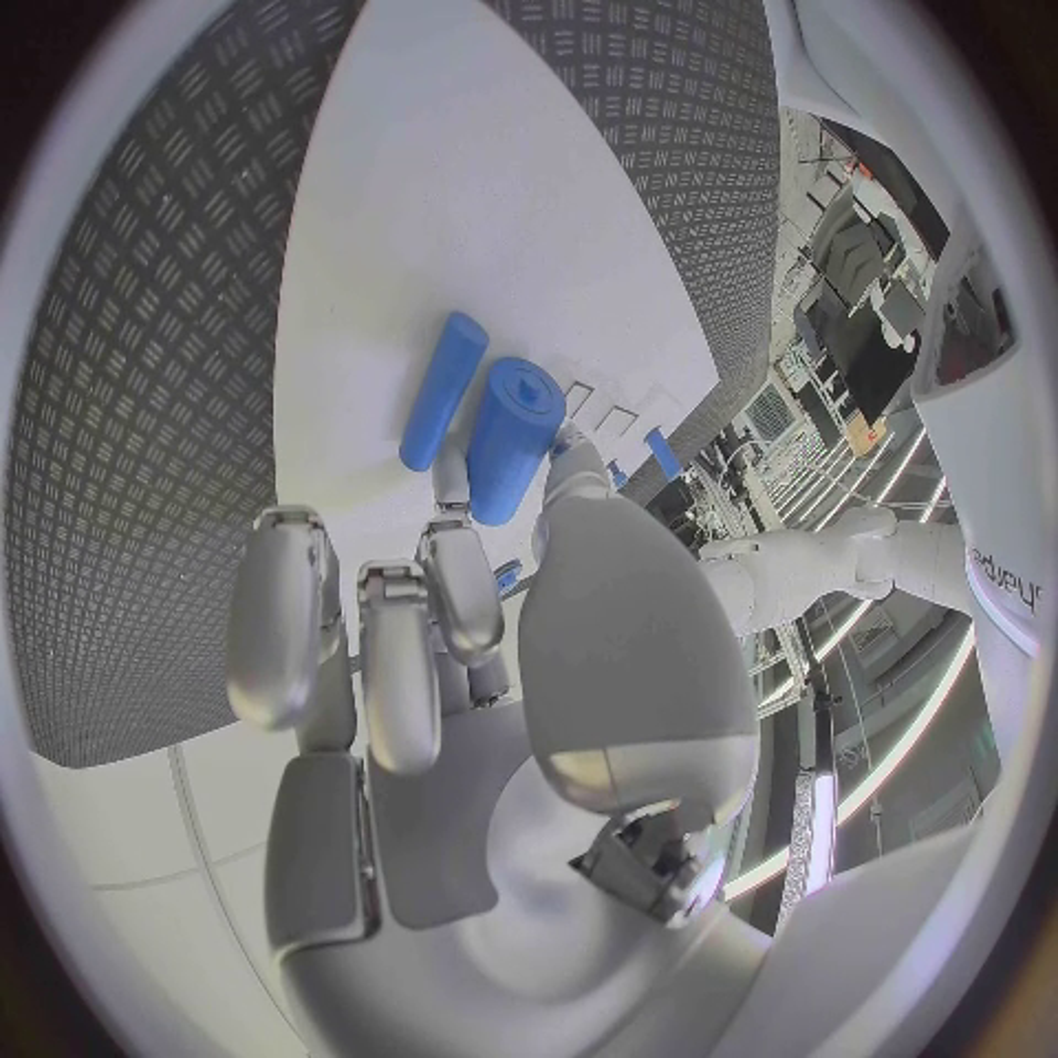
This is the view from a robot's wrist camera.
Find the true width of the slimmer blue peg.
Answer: 1.4 centimeters
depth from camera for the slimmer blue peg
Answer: 8.9 centimeters
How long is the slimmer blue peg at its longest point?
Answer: 5.0 centimeters
